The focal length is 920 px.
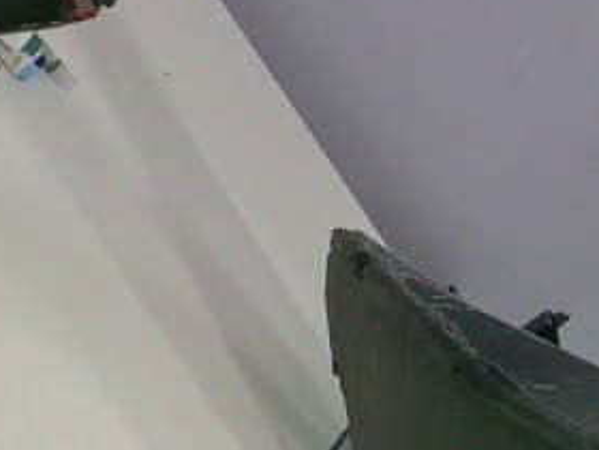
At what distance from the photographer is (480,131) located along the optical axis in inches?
31.01

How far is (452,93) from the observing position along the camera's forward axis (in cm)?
78.7

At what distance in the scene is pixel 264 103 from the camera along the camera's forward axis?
28.87 inches

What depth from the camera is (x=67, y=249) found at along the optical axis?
1.458ft

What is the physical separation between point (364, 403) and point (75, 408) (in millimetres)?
289

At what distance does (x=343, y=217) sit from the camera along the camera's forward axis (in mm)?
736

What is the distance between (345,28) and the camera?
2.624ft

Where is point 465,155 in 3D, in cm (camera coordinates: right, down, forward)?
(13.2, -5.9, 79.7)

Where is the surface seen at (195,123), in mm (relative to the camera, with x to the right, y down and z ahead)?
(-72, -69, 622)

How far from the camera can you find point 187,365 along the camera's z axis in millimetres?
475

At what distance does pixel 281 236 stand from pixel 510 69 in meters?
0.260

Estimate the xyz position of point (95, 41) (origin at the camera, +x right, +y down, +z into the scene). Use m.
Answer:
(-0.131, -0.117, 0.568)

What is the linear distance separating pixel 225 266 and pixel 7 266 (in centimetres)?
17.7

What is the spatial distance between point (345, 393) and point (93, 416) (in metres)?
0.283

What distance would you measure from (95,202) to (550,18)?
43.0 centimetres

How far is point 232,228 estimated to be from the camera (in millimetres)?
587

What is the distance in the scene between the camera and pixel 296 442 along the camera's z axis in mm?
523
